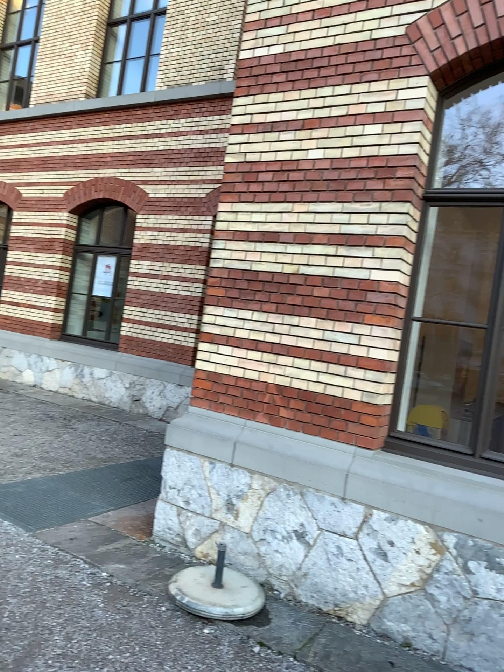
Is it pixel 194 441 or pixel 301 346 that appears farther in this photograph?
pixel 194 441

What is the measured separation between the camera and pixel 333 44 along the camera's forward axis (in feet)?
12.5

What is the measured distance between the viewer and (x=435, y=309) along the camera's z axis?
4066 millimetres

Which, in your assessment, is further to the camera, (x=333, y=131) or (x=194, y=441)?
(x=194, y=441)

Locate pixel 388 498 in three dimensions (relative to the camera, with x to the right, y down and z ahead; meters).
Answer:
(0.81, 1.00, 3.27)

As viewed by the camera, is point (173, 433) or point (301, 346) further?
point (173, 433)

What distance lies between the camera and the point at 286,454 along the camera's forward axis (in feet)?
11.9

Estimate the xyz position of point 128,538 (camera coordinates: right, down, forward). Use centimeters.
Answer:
(-88, 151, 401)

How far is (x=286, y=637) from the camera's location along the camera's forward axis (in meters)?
3.04

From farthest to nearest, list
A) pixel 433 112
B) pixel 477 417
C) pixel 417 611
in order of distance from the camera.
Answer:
pixel 433 112 > pixel 477 417 > pixel 417 611

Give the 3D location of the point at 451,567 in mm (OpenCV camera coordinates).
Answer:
(1104, 1313, 3066)

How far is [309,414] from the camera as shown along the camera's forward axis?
145 inches

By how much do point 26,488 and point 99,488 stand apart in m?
0.61

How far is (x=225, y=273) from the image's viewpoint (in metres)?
4.13

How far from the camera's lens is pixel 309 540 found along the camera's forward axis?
349cm

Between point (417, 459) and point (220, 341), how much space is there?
158cm

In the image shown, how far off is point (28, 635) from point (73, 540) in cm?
115

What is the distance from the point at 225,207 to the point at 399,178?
4.30 ft

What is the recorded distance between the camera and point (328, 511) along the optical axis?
3.44m

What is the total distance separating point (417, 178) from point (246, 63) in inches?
64.8

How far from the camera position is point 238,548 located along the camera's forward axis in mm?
3766

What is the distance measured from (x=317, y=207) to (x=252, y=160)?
2.27 ft

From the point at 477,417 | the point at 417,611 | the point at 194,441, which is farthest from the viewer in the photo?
the point at 194,441
